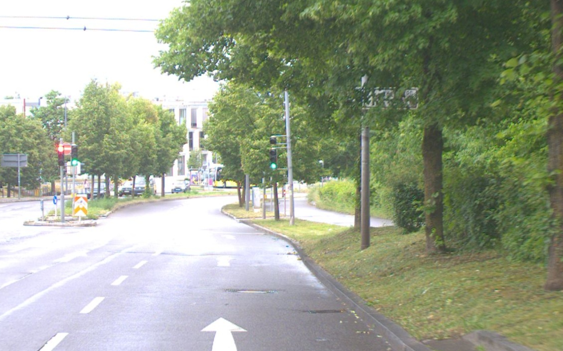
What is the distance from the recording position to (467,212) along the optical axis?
2777 centimetres

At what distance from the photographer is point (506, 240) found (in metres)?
25.3

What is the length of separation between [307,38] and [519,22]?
4.42 meters

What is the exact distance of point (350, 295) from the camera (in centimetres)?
2481

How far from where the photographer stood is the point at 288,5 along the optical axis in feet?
87.7

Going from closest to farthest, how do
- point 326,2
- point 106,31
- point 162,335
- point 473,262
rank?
point 162,335, point 326,2, point 473,262, point 106,31

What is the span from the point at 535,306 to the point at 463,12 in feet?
23.0

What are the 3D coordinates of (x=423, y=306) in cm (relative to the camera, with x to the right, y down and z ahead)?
(162, 149, 1961)

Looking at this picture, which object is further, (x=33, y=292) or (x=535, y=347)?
(x=33, y=292)

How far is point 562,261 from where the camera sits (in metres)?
19.6

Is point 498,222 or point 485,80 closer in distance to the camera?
point 485,80

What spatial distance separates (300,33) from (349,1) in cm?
453

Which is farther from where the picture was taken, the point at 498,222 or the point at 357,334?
the point at 498,222

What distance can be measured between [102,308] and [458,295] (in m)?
5.03

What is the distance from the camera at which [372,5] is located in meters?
22.5

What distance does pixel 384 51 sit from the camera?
75.2 feet

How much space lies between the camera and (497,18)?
23705 mm

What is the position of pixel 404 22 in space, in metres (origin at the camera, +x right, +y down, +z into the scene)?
(1.58, -1.96, 22.17)

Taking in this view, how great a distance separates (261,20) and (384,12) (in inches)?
159

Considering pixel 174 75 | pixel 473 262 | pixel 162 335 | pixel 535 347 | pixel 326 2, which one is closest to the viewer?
pixel 535 347

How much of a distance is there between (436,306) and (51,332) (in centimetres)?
429

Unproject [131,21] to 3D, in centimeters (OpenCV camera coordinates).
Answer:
(-379, -387, 4355)

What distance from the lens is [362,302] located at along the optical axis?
22627mm
